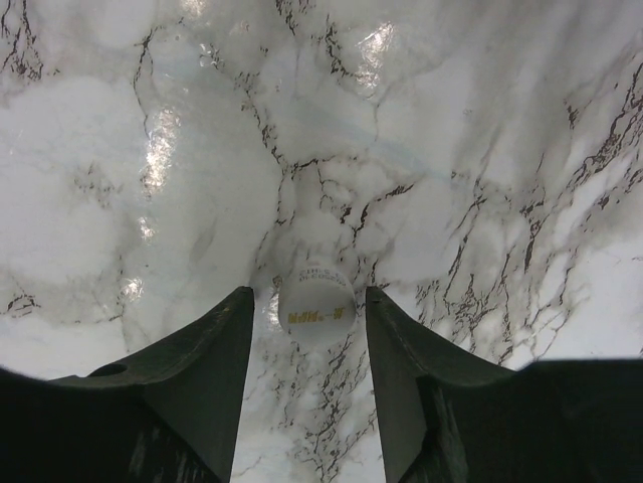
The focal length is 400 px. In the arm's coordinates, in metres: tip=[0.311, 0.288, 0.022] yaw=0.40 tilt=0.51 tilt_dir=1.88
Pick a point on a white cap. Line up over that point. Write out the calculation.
White cap: pixel (315, 296)
Where the gripper would land: (308, 295)
Gap right in the image ~ 0.003 m
Gap up in the image ~ 0.002 m
Image right, in the arm's axes = (cos(yaw), sin(yaw)) = (cos(0.40), sin(0.40)) = (0.921, 0.389)
Image up, in the arm's axes = (-sin(yaw), cos(yaw)) = (-0.389, 0.921)
Move = gap right * image right + gap up * image up = 0.003 * (0.921, 0.389) + 0.002 * (-0.389, 0.921) = (0.002, 0.003) m
Target = tip + move = (0.311, 0.288) + (0.002, 0.003) = (0.313, 0.291) m
Length of the move = sqrt(0.002**2 + 0.003**2) = 0.004 m
Already lined up (within 0.02 m)? 0.004 < 0.02, so yes
